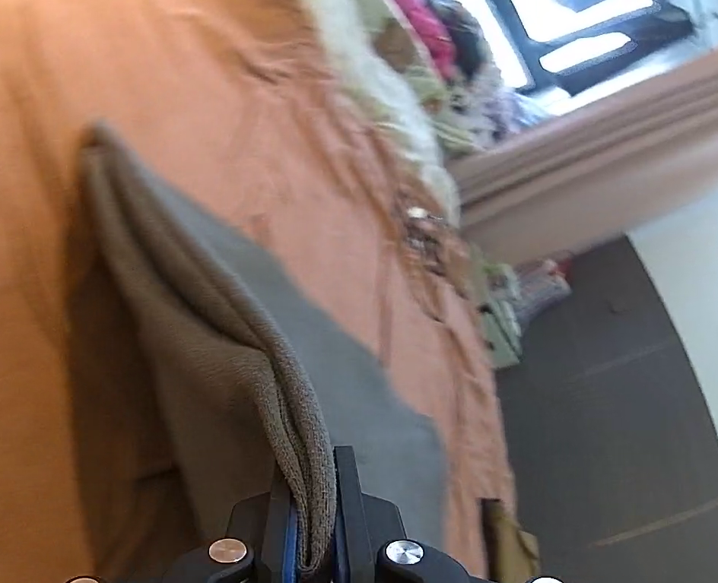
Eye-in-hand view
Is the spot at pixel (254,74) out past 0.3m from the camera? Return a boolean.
True

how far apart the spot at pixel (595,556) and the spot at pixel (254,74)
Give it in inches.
Best guess: 71.1in.

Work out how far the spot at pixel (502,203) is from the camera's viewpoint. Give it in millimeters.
I'd estimate 1784mm.

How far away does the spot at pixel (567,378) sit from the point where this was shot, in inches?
The spot at pixel (567,378) sits about 71.0in away.

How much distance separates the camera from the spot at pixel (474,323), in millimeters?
Looks like 1242mm.

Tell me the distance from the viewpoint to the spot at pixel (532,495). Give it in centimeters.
Its depth is about 162.5cm.

